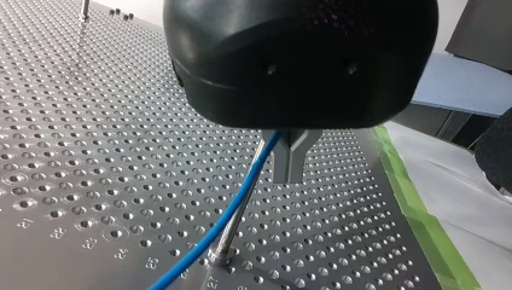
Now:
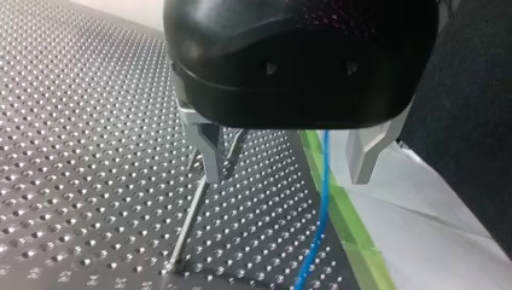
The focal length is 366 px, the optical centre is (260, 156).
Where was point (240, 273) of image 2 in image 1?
[301, 283]
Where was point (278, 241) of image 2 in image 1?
[351, 257]
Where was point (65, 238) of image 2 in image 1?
[102, 207]
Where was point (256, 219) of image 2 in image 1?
[325, 229]
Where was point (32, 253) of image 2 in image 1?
[61, 213]
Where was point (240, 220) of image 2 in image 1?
[306, 227]
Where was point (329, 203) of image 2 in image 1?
[417, 230]
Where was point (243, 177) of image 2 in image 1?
[312, 185]
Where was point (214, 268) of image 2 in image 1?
[268, 271]
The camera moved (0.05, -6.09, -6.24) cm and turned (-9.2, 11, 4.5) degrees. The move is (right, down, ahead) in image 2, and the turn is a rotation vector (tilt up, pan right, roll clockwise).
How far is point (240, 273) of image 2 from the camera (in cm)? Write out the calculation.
Match in image 1: (301, 283)
Lens distortion: small
Without the rotation = (301, 283) rotated by (9.2, -11, -4.5) degrees = (237, 219)
Shift in y = 219 − 273 = -54 px
Pixels from centre = 219 − 156 = 63 px
Depth = (focal length × move down − pixels from centre × move ahead) / shift = (366 × (-6.09) − 63 × (-6.24)) / (-54) = (-2228.94 − (-393.12)) / (-54) = -1835.82 / (-54) = 34.0 cm
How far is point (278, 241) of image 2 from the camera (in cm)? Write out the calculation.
Match in image 1: (351, 257)
Lens distortion: small
Without the rotation = (351, 257) rotated by (9.2, -11, -4.5) degrees = (282, 190)
Shift in y = 190 − 241 = -51 px
Pixels from centre = 190 − 156 = 34 px
Depth = (focal length × move down − pixels from centre × move ahead) / shift = (366 × (-6.09) − 34 × (-6.24)) / (-51) = (-2228.94 − (-212.16)) / (-51) = -2016.78 / (-51) = 39.5 cm
